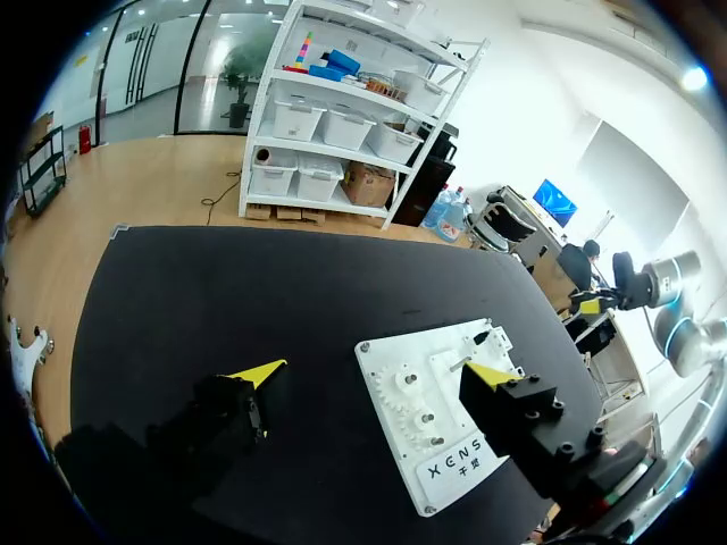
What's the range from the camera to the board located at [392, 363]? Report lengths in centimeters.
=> 29.9 centimeters
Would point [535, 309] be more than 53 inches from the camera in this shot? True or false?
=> false
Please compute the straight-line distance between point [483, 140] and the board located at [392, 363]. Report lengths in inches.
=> 100.5 inches
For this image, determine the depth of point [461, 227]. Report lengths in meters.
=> 1.908 meters
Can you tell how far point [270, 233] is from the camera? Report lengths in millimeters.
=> 371 millimeters
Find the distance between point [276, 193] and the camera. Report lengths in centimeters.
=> 132.5 centimeters
